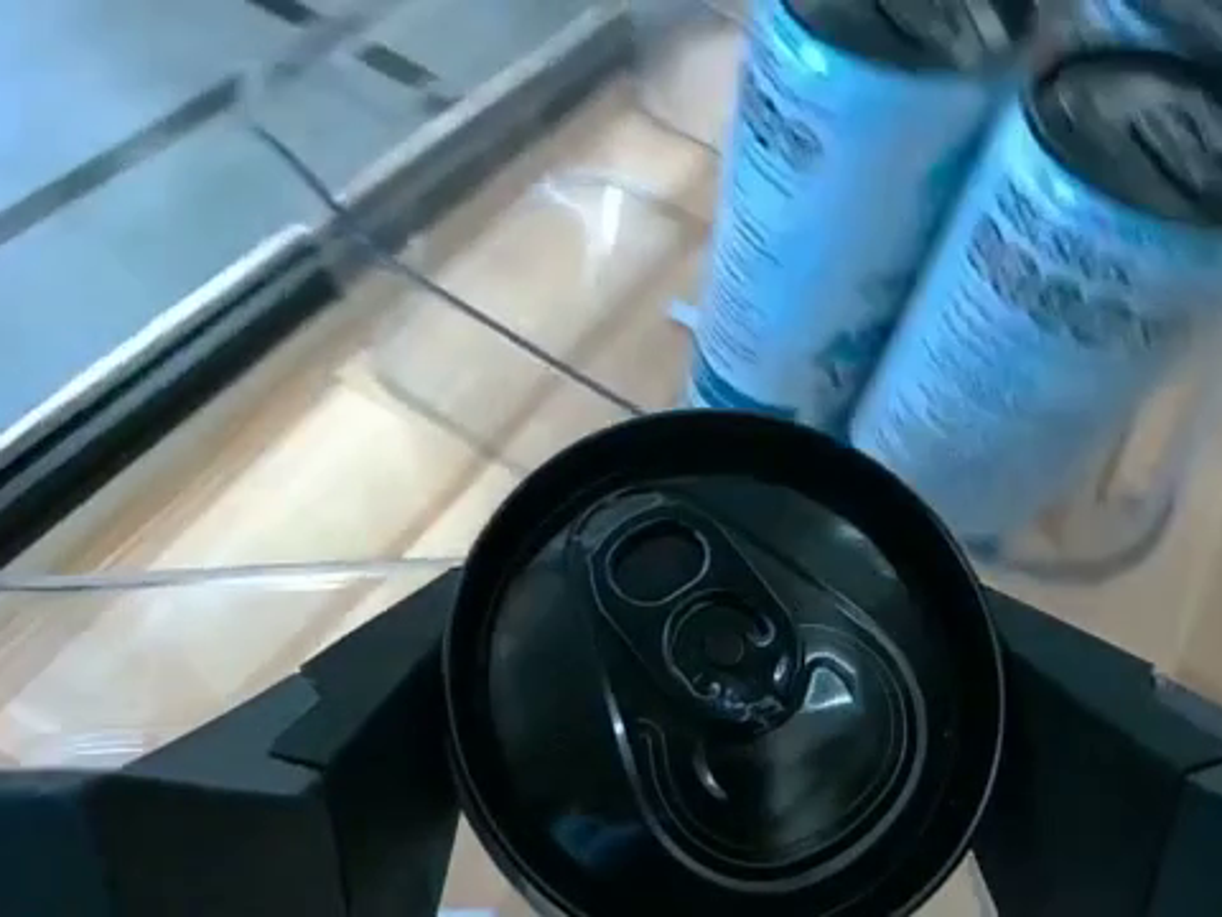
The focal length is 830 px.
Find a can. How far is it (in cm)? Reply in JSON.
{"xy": [1154, 169], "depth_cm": 13.9}
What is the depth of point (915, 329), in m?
0.192
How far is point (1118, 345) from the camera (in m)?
0.156
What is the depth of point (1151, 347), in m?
0.156
